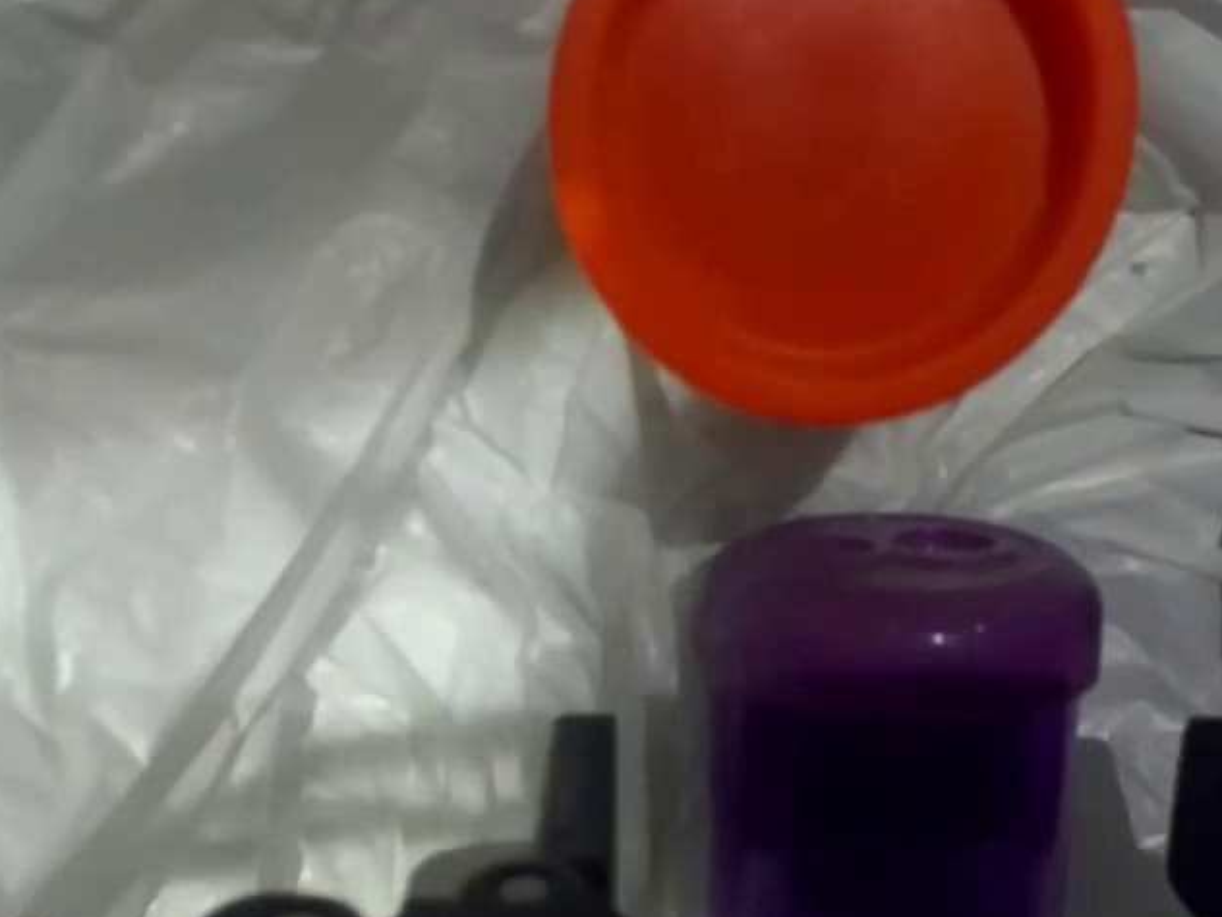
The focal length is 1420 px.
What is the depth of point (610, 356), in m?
0.170
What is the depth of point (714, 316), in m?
0.123
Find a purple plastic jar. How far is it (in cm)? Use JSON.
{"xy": [898, 819], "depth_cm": 14.3}
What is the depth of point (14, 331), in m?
0.161
